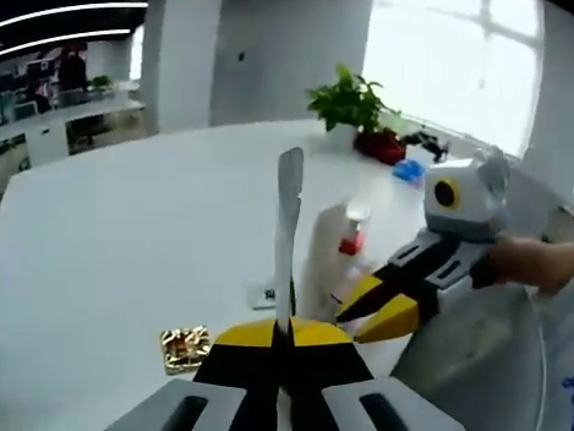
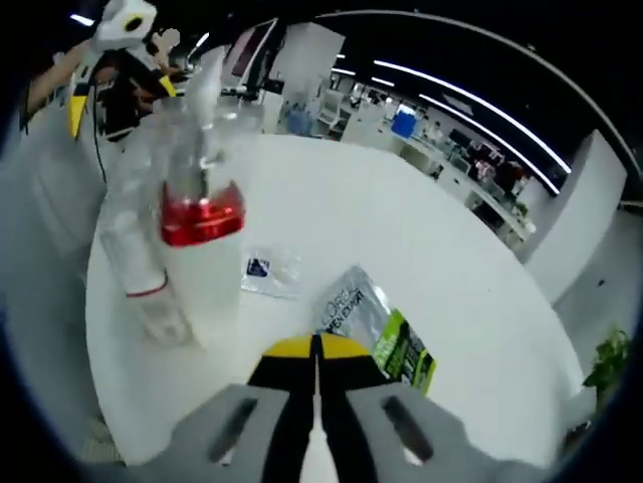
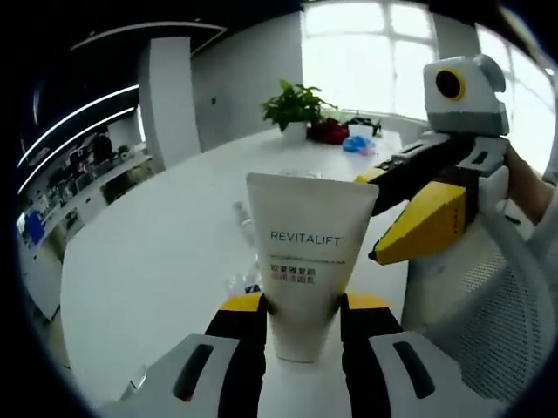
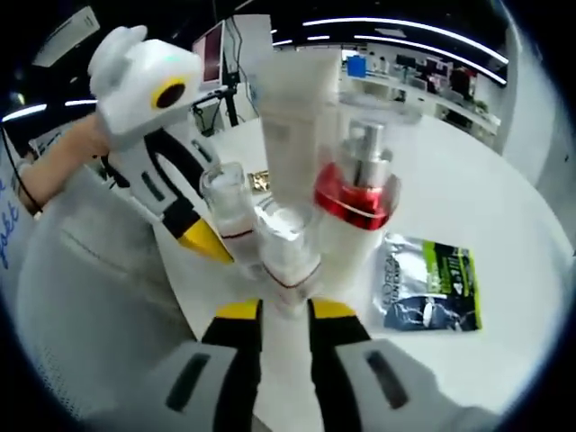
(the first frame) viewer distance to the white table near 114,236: 42.0 centimetres.
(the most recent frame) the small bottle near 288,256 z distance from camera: 7.8 centimetres.
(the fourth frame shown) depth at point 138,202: 10.0 centimetres.
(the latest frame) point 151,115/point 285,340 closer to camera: Point 151,115.
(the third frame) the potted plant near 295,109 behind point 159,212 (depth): 33.6 centimetres.
